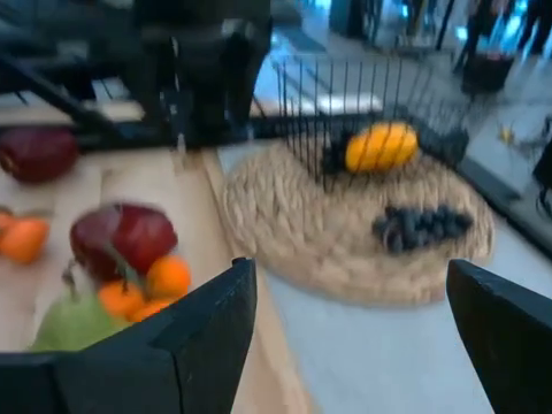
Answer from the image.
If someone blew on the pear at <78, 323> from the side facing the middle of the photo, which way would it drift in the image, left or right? left
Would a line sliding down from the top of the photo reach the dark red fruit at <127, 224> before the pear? yes
